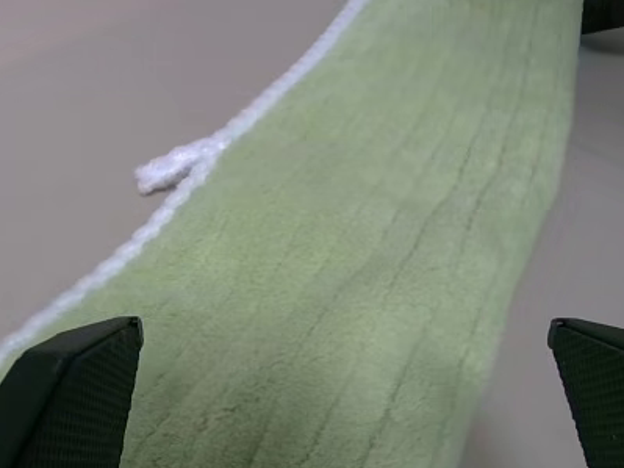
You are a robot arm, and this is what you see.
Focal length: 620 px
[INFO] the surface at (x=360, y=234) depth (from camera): 0.221 m.
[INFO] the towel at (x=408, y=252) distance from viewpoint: 0.215 m.
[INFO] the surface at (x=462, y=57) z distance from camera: 0.318 m.
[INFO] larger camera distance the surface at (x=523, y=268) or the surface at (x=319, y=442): The surface at (x=523, y=268).
